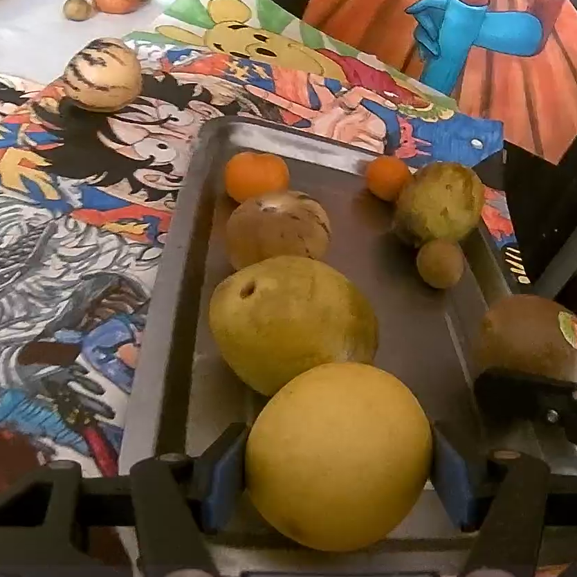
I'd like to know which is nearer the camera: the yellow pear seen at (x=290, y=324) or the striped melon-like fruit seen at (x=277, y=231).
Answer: yellow pear
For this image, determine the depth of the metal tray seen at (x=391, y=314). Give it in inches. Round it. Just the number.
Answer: 10
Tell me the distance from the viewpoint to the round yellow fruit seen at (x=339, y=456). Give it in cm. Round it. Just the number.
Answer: 11
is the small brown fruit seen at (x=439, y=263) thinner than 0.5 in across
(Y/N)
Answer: N
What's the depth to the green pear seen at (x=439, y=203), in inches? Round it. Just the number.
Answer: 12
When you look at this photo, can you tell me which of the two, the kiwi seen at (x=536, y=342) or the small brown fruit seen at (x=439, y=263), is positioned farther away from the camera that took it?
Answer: small brown fruit
